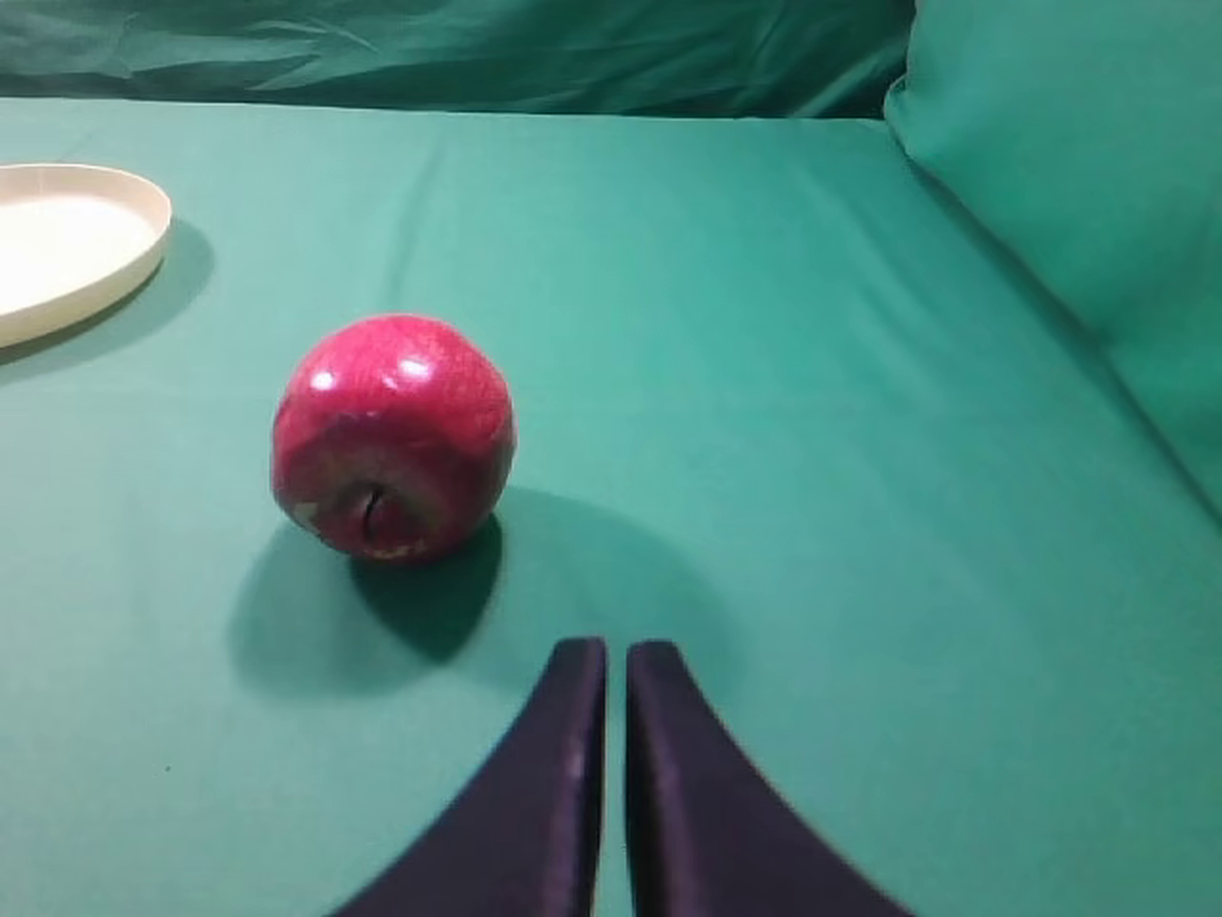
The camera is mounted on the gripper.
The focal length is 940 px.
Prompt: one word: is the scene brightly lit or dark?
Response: Bright

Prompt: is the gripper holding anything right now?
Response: No, the gripper is empty.

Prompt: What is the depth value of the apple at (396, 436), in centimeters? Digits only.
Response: 27.4

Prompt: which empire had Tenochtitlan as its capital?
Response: Tenochtitlan was the capital of the Aztec Empire.

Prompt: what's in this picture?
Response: A shiny red apple sits on a green cloth surface, with part of a round cream dish at the left and two dark gripper fingers at the bottom.

